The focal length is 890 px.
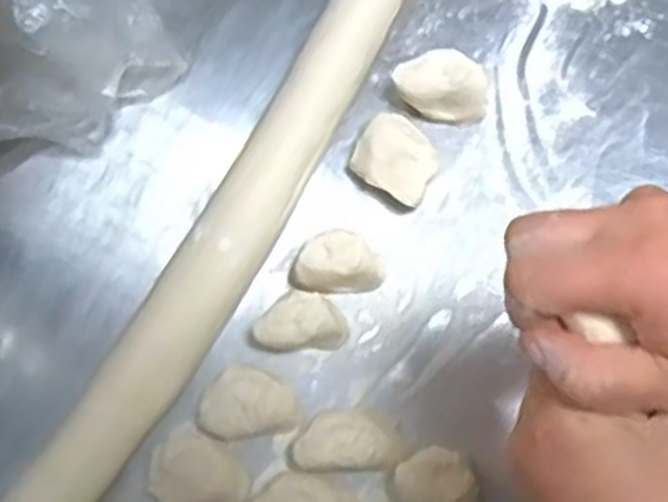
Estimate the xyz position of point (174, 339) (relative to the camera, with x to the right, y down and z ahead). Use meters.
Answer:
(-0.094, 0.053, 0.531)

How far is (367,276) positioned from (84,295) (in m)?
0.185

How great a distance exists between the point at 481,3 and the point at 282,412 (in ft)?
0.994

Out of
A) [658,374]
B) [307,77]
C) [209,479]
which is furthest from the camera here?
[307,77]

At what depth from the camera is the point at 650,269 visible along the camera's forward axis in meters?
0.299

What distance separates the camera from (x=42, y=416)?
0.555 metres

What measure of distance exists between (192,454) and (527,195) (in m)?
0.266

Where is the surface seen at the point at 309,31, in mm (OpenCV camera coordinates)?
(-16, -145, 587)

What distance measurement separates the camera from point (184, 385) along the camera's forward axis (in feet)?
1.745

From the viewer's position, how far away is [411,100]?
0.561 meters

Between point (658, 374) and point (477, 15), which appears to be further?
point (477, 15)

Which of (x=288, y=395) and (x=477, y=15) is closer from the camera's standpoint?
(x=288, y=395)

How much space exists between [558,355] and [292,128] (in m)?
0.279

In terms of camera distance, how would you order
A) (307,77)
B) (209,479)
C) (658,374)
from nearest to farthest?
(658,374) → (209,479) → (307,77)

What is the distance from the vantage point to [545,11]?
592 millimetres

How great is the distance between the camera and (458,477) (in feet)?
1.645

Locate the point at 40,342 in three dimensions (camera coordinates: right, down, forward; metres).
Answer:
(-0.185, 0.058, 0.572)

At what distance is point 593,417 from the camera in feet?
1.060

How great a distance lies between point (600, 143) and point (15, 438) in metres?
0.414

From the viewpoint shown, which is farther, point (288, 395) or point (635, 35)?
point (635, 35)

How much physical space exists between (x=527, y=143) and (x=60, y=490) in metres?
0.356

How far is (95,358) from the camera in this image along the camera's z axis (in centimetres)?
56.6

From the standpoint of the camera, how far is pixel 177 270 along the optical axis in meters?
0.540
